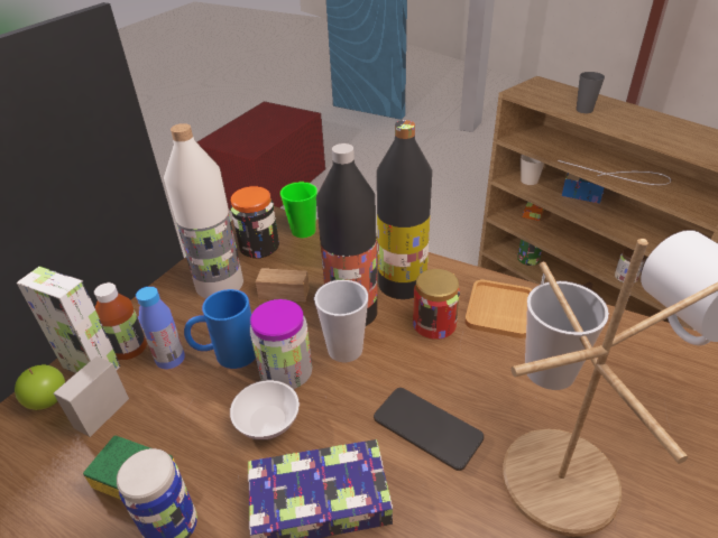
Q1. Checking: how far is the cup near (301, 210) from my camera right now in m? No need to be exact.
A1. 1.11

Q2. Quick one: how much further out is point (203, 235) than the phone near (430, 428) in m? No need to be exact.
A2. 0.15

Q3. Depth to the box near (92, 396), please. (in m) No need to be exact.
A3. 0.78

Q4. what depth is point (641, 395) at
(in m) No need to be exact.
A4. 0.82

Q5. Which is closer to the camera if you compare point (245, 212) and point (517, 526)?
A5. point (517, 526)

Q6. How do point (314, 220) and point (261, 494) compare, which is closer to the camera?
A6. point (261, 494)

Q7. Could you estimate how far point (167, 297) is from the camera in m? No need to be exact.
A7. 1.03

